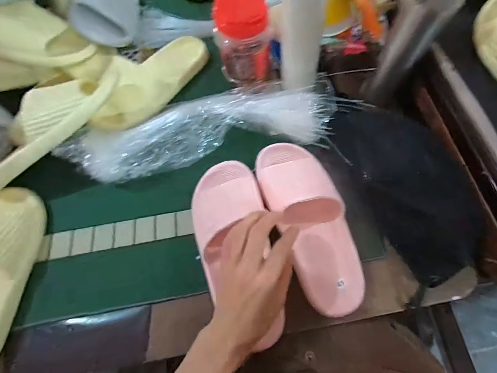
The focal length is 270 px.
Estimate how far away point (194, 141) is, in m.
0.40
